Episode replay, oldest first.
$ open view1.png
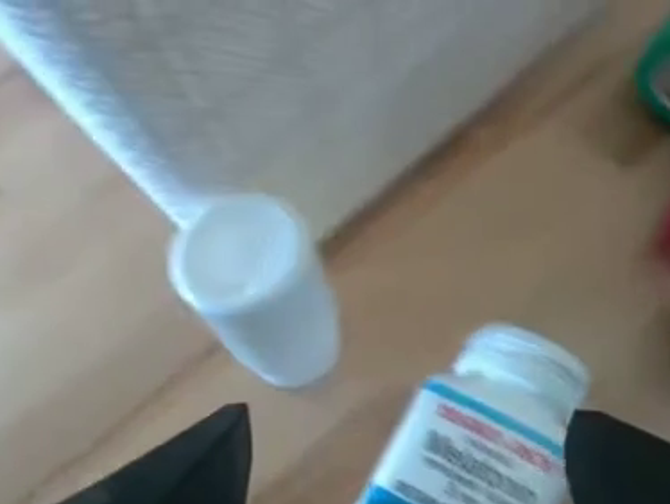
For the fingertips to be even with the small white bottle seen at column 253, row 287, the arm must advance 0.043 m.
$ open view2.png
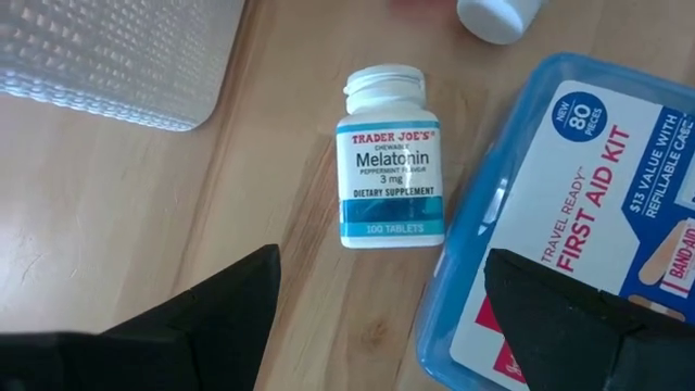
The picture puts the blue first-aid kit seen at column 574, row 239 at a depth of 0.143 m.
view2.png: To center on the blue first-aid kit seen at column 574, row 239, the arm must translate right.
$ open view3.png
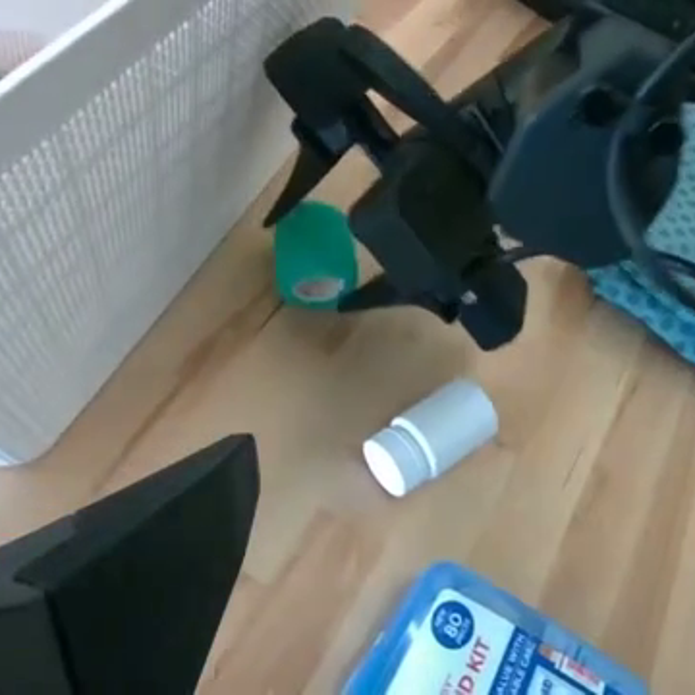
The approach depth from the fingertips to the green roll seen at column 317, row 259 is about 0.268 m.
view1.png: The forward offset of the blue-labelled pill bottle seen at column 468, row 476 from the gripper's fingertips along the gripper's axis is 0.038 m.
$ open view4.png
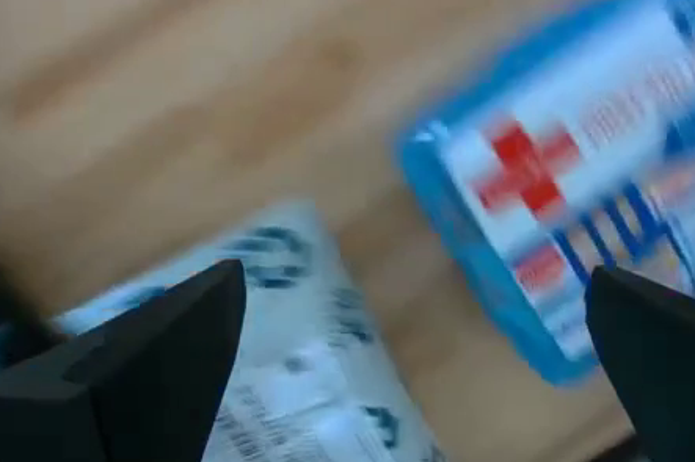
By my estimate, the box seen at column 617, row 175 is 0.209 m from the camera.
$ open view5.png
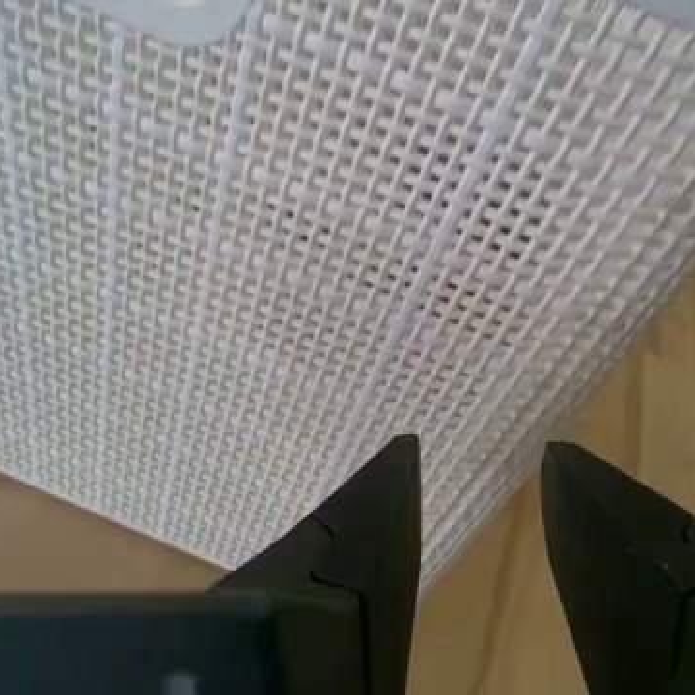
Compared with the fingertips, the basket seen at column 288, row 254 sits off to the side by 0.038 m left.
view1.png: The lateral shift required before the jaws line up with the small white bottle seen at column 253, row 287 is 0.036 m left.
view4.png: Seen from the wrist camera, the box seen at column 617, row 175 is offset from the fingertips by 0.092 m right.
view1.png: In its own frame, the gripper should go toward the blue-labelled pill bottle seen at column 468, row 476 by 0.020 m right and 0.036 m down.
